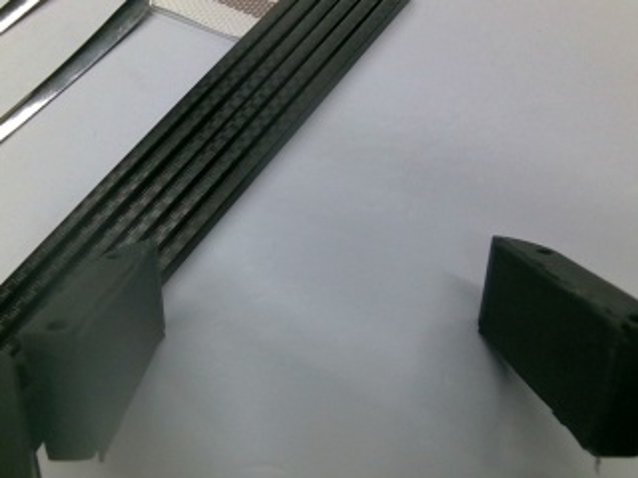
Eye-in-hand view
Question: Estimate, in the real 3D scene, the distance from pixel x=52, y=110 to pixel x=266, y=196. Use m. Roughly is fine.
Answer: 0.08 m

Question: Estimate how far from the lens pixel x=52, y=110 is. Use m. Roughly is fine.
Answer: 0.13 m

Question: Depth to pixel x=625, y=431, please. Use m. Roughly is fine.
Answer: 0.07 m

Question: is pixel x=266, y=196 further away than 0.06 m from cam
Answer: Yes

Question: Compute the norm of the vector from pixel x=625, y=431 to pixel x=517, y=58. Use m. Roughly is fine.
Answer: 0.13 m

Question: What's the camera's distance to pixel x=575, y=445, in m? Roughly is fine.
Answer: 0.10 m

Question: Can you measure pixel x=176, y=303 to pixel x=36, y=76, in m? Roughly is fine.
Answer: 0.10 m

